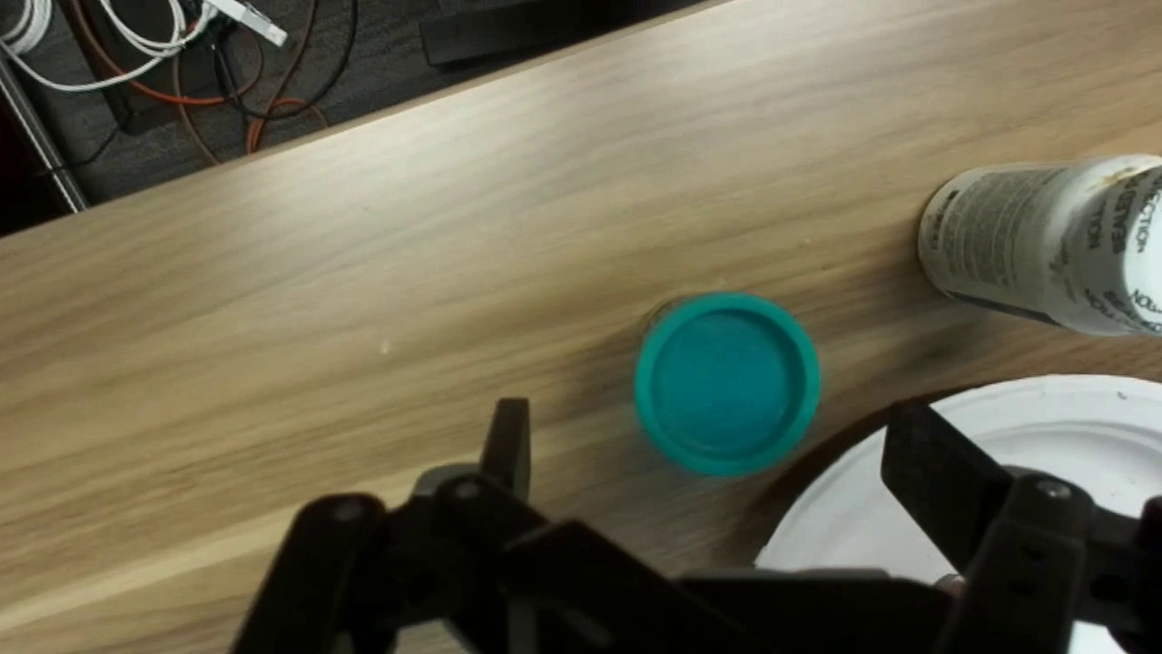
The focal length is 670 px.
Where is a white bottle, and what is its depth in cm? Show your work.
Location: (1026, 244)
Opposite edges: (1039, 165), (1039, 321)
Span in pixels = 321 − 165 = 156 px
Real span ≈ 4.3 cm
Depth = focal length × real span / span in pixels = 670 × 4.3 / 156 = 18.5 cm
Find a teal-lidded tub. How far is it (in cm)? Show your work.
Location: (725, 387)
Opposite edges: (634, 384), (821, 384)
Span in pixels = 821 − 634 = 187 px
Real span ≈ 5.1 cm
Depth = focal length × real span / span in pixels = 670 × 5.1 / 187 = 18.3 cm
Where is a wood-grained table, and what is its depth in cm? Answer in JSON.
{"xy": [409, 272], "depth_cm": 22.9}
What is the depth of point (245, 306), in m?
0.230
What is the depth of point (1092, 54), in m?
0.220
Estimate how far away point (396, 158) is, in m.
0.222
